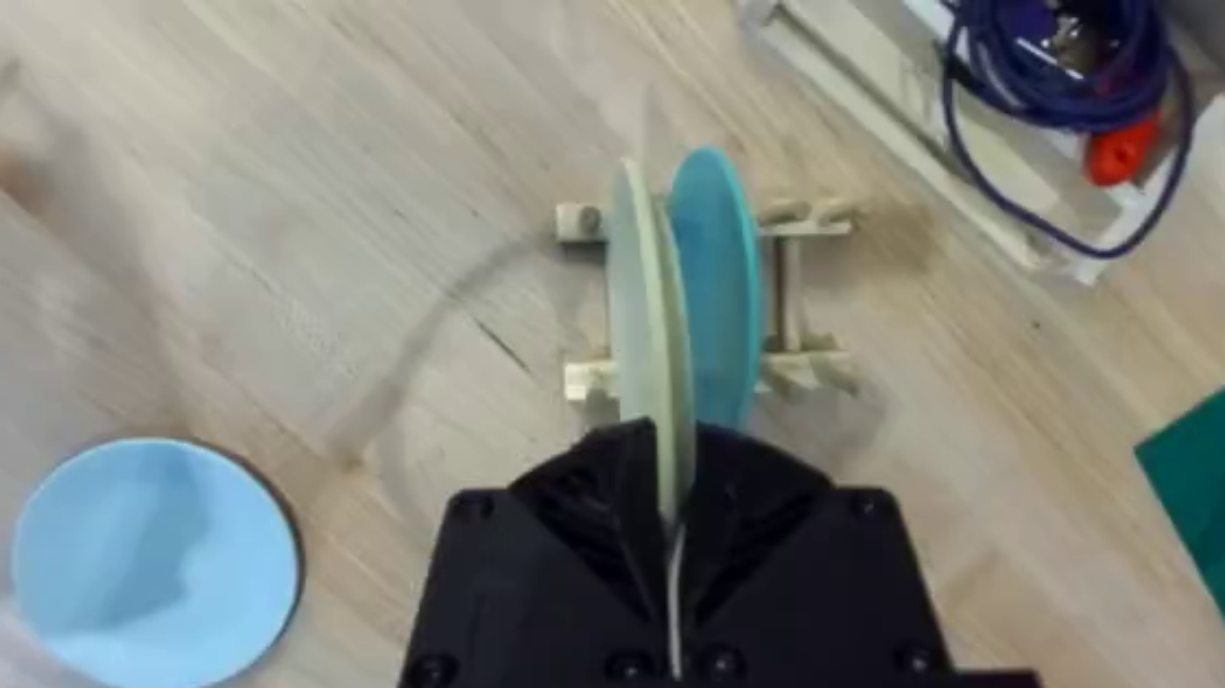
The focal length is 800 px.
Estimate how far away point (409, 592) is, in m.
0.364
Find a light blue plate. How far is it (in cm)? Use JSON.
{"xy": [153, 560], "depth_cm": 34.5}
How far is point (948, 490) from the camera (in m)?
0.385
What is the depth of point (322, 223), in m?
0.337
